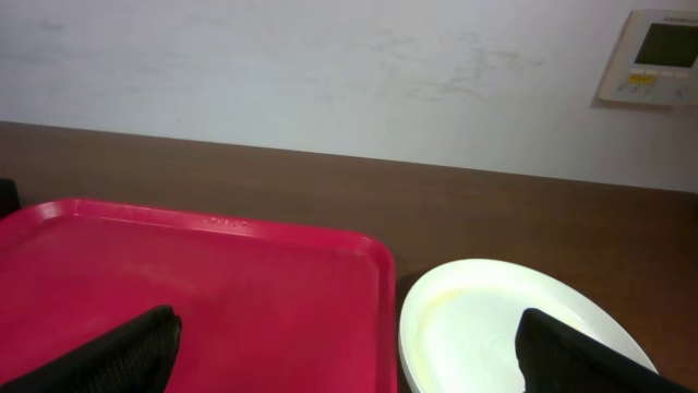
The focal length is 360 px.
Q1. how far is the tray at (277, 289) off the gripper centerline, left or right, in millimeters? Positive means right.
A1. -66

Q2. How long is a straight line from the fingertips to the white plate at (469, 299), in millimeters?
A2. 267

Q3. Please report the distance between the lens and the tray. I need it in millimeters.
A3. 334

